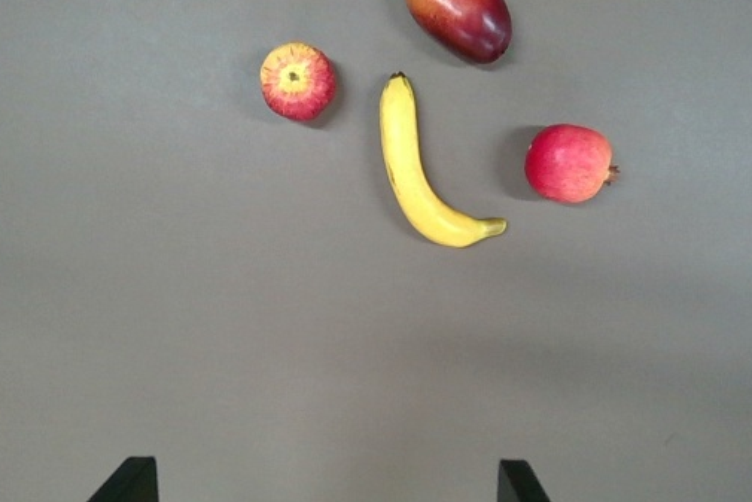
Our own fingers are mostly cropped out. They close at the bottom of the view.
| forward end effector travel left to the banana (cm) | 42.2 |
| sideways and up-down TCP shift to the banana (cm) | 9.2 right, then 7.0 up |
| jaws-to-pinkish fruit @ (569, 157) translation (cm) | 19.8 right, then 13.5 up, then 37.6 forward |
